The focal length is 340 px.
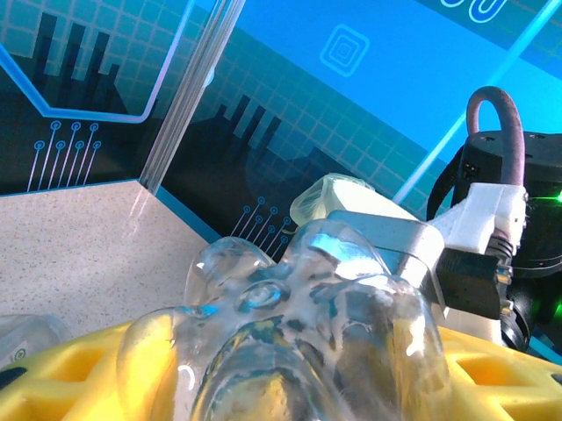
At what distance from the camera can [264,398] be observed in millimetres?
55

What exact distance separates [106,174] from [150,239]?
0.204 m

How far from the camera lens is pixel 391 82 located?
610 millimetres

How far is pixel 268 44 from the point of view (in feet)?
2.257

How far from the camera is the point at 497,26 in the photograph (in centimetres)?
53.4

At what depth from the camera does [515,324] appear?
16.9cm

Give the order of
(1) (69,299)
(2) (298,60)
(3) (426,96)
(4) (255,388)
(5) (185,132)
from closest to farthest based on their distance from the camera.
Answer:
1. (4) (255,388)
2. (1) (69,299)
3. (3) (426,96)
4. (2) (298,60)
5. (5) (185,132)

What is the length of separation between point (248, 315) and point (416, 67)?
63.3 centimetres

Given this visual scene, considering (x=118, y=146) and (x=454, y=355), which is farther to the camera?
(x=118, y=146)

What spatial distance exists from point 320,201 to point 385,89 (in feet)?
0.935

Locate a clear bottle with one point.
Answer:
(299,307)

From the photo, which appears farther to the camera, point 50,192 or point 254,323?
point 50,192

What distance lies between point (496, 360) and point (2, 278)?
1.820ft

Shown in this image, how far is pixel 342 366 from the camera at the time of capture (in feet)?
0.194

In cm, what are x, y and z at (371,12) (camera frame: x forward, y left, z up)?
(60.2, -16.0, 35.1)

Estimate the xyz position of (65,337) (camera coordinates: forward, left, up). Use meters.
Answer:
(0.377, 0.240, -0.142)

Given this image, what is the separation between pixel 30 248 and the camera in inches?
19.65

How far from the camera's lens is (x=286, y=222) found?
0.745 metres
